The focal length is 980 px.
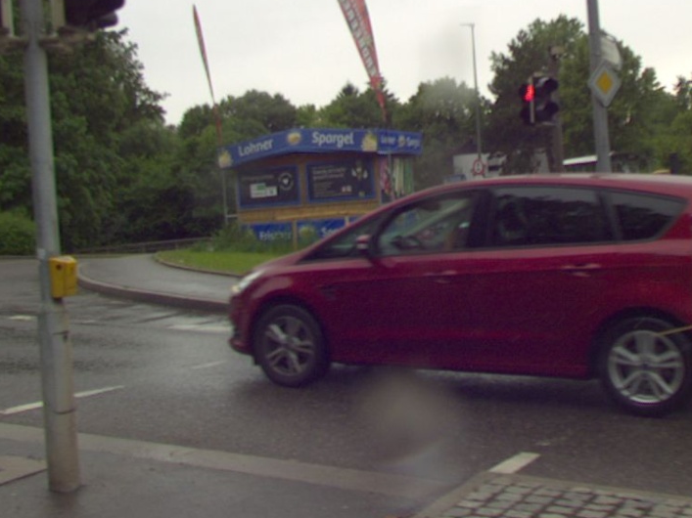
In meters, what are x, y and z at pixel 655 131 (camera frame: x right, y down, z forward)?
(3.66, -1.46, 11.35)

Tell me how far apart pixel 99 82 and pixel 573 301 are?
3949 centimetres

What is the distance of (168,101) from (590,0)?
192ft

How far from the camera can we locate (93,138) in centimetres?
4543

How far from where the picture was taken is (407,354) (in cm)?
724

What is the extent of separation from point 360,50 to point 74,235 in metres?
30.1

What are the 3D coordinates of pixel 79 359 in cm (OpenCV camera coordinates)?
(-265, 96, 990)

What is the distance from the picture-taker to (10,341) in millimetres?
11561

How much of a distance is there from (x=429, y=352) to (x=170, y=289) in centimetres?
876

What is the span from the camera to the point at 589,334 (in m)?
6.57

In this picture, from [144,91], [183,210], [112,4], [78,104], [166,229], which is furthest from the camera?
[144,91]

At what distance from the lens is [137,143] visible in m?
62.0

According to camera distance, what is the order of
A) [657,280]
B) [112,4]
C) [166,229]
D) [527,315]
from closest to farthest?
[112,4], [657,280], [527,315], [166,229]

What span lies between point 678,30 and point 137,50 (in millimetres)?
59912

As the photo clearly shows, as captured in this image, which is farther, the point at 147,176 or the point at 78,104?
the point at 147,176

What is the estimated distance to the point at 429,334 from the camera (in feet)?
23.5

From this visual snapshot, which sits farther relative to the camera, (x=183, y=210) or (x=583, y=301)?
(x=183, y=210)

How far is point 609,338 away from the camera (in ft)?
21.4

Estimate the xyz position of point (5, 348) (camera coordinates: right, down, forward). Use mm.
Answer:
(-3744, 953, 10934)

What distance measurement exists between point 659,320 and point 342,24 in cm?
1589

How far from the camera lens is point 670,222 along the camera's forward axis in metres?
6.30

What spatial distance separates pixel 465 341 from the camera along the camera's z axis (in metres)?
7.01

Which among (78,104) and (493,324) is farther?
(78,104)
